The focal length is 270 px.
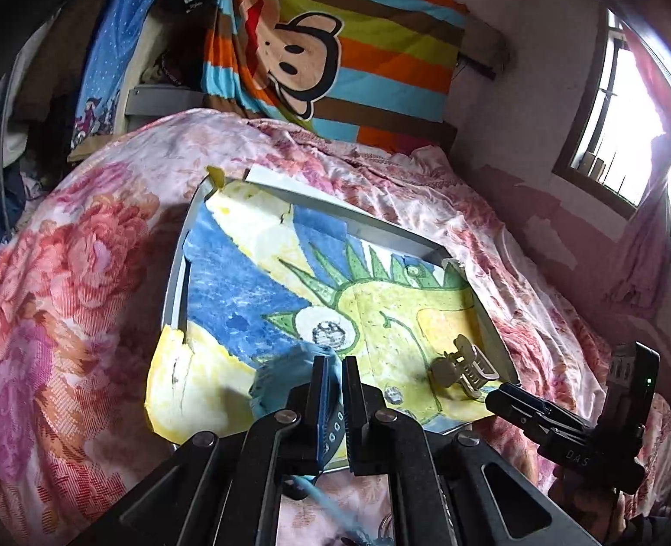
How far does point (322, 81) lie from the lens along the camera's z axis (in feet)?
3.85

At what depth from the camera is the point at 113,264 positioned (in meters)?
0.17

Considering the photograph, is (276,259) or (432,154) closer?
(276,259)

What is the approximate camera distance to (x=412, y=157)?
141.3 cm

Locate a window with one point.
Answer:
[619,124]

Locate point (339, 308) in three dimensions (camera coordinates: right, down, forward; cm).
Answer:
(0.3, 3.1, 23.7)

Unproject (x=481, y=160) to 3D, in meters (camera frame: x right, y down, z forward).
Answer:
(0.934, -0.750, 1.434)

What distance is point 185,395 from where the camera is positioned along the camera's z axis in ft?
0.35

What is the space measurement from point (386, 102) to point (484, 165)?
71.7cm

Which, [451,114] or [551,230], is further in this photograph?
[451,114]

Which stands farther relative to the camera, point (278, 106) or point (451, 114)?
point (451, 114)

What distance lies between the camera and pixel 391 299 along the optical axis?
285mm

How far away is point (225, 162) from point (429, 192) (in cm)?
103.6

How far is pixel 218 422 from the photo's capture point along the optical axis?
11.2 centimetres

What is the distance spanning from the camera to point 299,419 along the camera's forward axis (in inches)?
2.72

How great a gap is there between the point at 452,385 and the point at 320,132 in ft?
4.68

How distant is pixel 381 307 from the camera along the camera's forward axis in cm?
26.7

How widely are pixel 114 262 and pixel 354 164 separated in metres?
1.02
